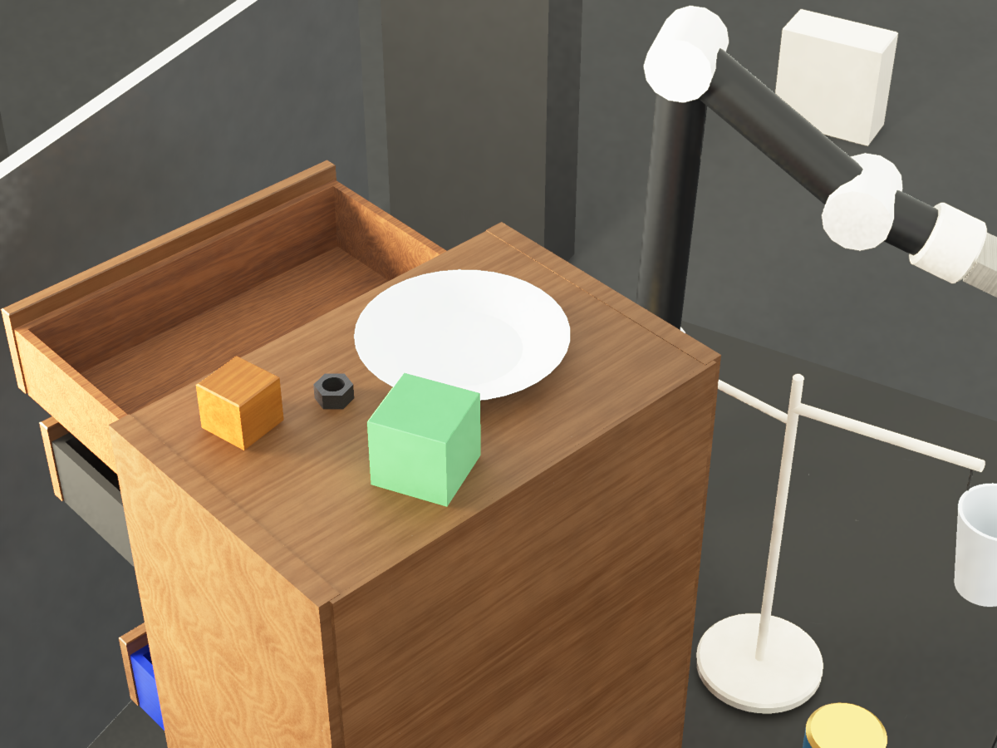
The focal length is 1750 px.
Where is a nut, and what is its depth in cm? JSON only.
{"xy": [333, 391], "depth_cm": 128.9}
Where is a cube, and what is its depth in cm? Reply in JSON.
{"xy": [424, 439], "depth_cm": 118.1}
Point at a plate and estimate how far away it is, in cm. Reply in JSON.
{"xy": [464, 332], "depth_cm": 136.2}
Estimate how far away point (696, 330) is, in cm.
226.3
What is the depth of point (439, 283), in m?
1.392
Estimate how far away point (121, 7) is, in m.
4.579
